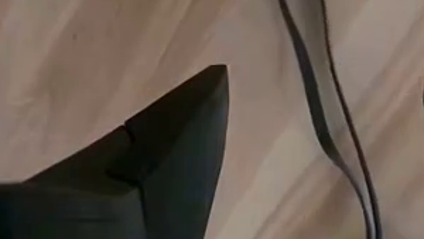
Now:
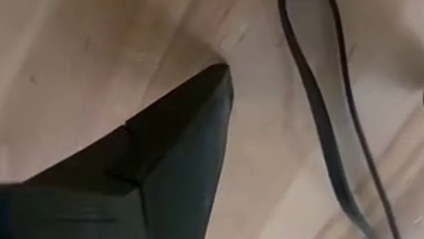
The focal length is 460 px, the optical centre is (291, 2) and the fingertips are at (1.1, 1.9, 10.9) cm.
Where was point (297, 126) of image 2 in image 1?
[288, 83]
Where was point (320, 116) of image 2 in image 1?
[307, 77]
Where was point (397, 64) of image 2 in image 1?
[369, 33]
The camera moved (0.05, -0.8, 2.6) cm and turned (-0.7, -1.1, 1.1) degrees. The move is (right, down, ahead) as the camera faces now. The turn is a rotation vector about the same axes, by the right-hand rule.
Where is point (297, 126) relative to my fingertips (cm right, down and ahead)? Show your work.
Same point in image 1: (288, 83)
Lens distortion: small
Without the rotation = (288, 83) rotated by (0.7, 1.1, -1.1) degrees = (298, 77)
Parallax in y = 77 − 126 = -49 px
Pixels from centre = 77 − 2 = 75 px
Depth = (focal length × move down − pixels from centre × move ahead) ÷ parallax = (460 × (-0.8) − 75 × 2.6) ÷ (-49) = (-368 − 195) ÷ (-49) = -563 ÷ (-49) = 11.5 cm
Right of the camera = (x − centre x) × depth ÷ focal length = (297 − 291) × 11.5 ÷ 460 = 0.1 cm
Down from the camera = (y − centre y) × depth ÷ focal length = (126 − 2) × 11.5 ÷ 460 = 3.1 cm
Offset = (right, down, depth) − fingertips = (0.1, 3.1, 11.5) − (1.1, 1.9, 10.9) = (-1.0, 1.2, 0.6) cm
Between the fingers? maybe
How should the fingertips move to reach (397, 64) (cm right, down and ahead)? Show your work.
Same point in image 1: (369, 33)
Lens distortion: small
Without the rotation = (369, 33) rotated by (0.7, 1.1, -1.1) degrees = (379, 26)
Parallax in y = 26 − 64 = -38 px
Pixels from centre = 26 − 2 = 24 px
Depth = (focal length × move down − pixels from centre × move ahead) ÷ parallax = (460 × (-0.8) − 24 × 2.6) ÷ (-38) = (-368 − 62.4) ÷ (-38) = -430.4 ÷ (-38) = 11.3 cm
Right of the camera = (x − centre x) × depth ÷ focal length = (397 − 291) × 11.3 ÷ 460 = 2.6 cm
Down from the camera = (y − centre y) × depth ÷ focal length = (64 − 2) × 11.3 ÷ 460 = 1.5 cm
Offset = (right, down, depth) − fingertips = (2.6, 1.5, 11.3) − (1.1, 1.9, 10.9) = (1.5, -0.4, 0.4) cm
Between the fingers? yes
